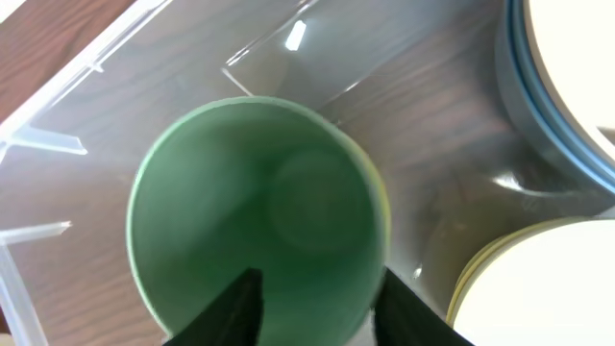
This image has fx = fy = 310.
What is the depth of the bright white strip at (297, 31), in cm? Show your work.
Physical size ~ 2.2 cm
Edges: (289, 49), (303, 22)
Size in pixels = sqrt((303 - 289)**2 + (49 - 22)**2) = 30 px
Depth = focal length * physical size / size in pixels = 310 * 2.2 / 30 = 22.7 cm
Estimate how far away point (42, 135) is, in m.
0.285
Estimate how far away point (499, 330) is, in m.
0.128
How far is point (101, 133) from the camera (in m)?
0.267
